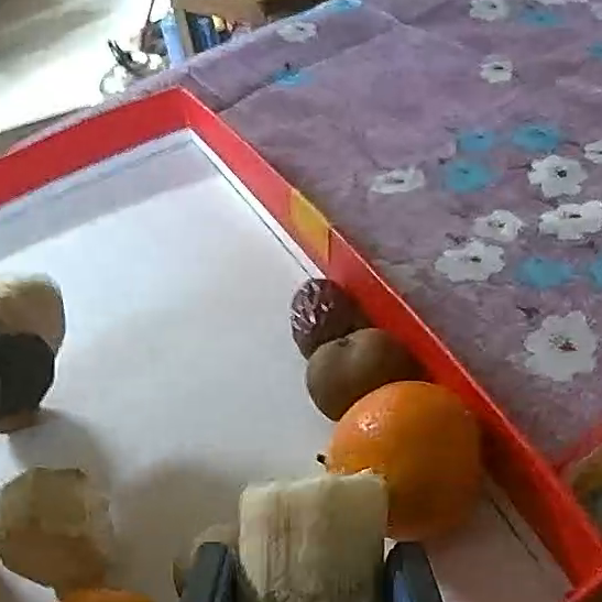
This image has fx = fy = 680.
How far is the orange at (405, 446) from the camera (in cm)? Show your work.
Real size ~ 3.4 cm
Endpoints: (359, 397), (472, 516)
Apparent size = sqrt((472 - 359)**2 + (516 - 397)**2) = 164 px
Depth = focal length * real size / apparent size = 680 * 3.4 / 164 = 14.1 cm
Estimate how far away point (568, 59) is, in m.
0.29
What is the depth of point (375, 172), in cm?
25.6
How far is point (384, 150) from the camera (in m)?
0.27
